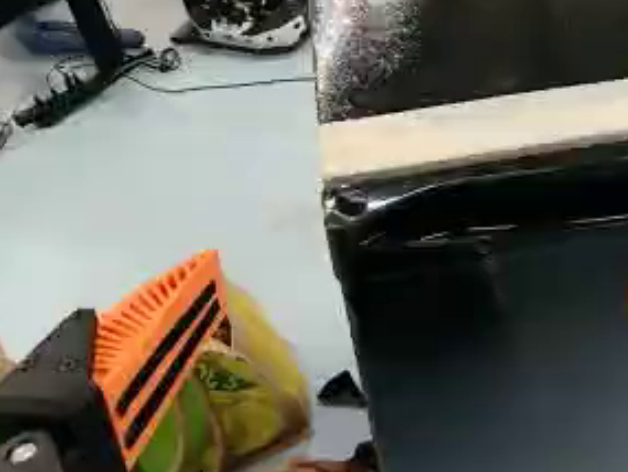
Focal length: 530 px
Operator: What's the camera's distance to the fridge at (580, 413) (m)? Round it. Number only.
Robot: 0.34
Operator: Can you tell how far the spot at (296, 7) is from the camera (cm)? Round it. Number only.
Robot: 220
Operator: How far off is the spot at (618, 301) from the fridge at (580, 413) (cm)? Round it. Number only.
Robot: 12
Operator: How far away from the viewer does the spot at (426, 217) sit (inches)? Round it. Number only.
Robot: 9
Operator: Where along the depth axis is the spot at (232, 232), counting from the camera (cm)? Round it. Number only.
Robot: 143
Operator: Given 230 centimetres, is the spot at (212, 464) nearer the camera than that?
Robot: Yep
